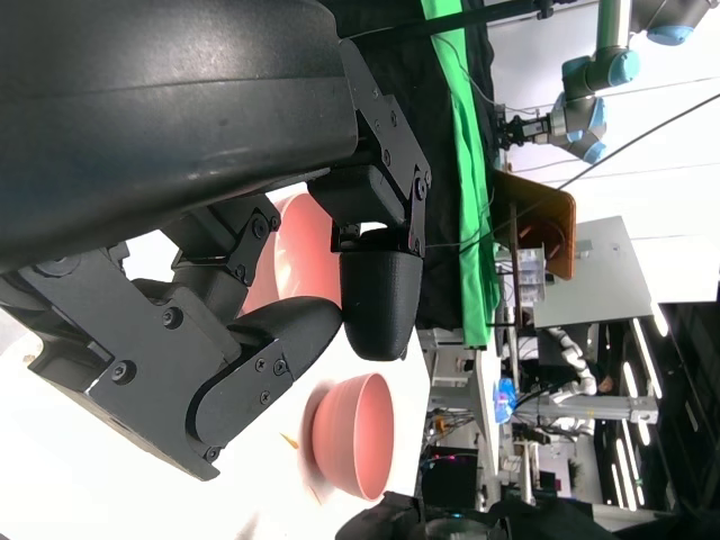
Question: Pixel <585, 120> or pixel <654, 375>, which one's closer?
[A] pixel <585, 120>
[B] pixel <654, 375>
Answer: [A]

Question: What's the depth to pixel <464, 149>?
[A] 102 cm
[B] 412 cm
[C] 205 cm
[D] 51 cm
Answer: [A]

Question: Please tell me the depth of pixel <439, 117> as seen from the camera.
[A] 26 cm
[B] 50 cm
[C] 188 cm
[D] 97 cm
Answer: [D]

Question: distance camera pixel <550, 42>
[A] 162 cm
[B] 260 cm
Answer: [A]

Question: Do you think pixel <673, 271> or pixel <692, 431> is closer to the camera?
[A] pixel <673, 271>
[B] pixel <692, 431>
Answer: [A]

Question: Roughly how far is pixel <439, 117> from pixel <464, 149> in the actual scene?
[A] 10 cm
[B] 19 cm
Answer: [A]

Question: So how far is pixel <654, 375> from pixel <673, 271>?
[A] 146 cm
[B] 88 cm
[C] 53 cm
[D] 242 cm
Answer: [D]

